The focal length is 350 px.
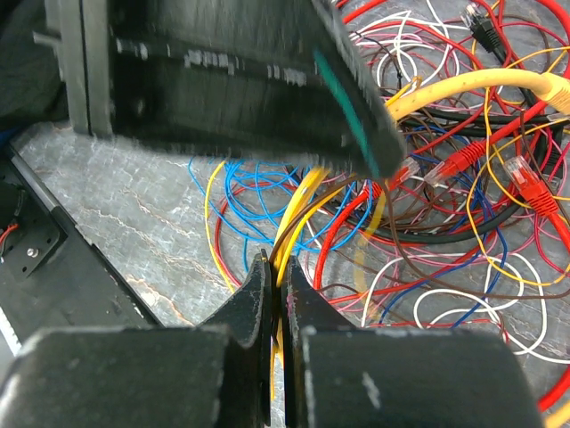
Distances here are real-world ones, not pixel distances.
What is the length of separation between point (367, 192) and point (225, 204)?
13.5 cm

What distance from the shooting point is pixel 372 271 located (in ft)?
0.884

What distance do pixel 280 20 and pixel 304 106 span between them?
0.070 ft

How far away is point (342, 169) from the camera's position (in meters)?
0.104

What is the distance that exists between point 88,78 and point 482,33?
0.318 meters

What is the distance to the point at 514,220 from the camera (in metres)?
0.249

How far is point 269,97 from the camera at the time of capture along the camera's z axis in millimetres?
91

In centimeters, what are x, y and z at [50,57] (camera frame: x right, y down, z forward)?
(-27.8, -18.8, 41.1)

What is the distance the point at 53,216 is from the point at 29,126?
0.164 meters

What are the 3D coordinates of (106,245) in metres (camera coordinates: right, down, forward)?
(-0.187, 0.032, 0.365)

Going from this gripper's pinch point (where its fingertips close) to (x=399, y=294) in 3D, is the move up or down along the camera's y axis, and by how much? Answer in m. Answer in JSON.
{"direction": "down", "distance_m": 0.039}

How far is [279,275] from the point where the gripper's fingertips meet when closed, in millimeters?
30

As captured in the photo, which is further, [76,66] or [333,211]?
[333,211]

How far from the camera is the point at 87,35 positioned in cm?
7.1

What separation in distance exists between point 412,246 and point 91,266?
0.315 m

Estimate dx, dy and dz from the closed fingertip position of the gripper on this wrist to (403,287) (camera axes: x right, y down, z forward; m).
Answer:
(0.091, 0.033, 0.109)

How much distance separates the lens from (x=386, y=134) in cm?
9.8

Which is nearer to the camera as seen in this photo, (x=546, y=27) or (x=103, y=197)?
(x=546, y=27)

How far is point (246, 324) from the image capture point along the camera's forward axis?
79 mm

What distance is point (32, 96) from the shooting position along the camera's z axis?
41.5cm

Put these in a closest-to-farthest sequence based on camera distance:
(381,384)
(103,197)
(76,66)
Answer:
(381,384), (76,66), (103,197)

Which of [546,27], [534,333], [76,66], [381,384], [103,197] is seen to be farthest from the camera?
[103,197]

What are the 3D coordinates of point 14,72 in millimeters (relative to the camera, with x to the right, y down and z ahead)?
(-321, -169, 411)

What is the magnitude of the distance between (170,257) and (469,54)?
32.4 centimetres

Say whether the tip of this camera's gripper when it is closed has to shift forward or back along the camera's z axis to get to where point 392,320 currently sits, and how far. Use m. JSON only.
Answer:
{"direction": "forward", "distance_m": 0.105}

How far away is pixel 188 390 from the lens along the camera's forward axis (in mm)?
31

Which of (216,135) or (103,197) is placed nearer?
(216,135)
